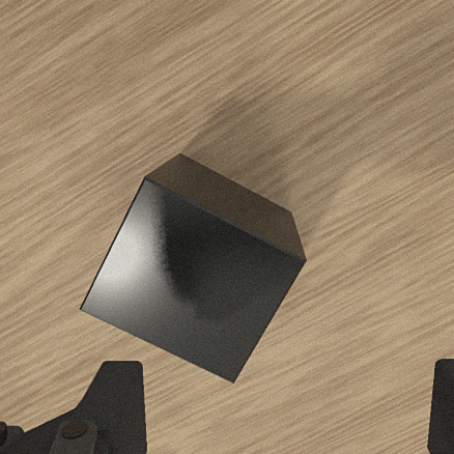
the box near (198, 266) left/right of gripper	left
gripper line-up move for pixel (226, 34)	2.0 cm to the left; 10.4 cm up
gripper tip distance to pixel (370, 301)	12.9 cm
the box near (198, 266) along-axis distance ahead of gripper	4.5 cm
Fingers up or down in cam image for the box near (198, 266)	up
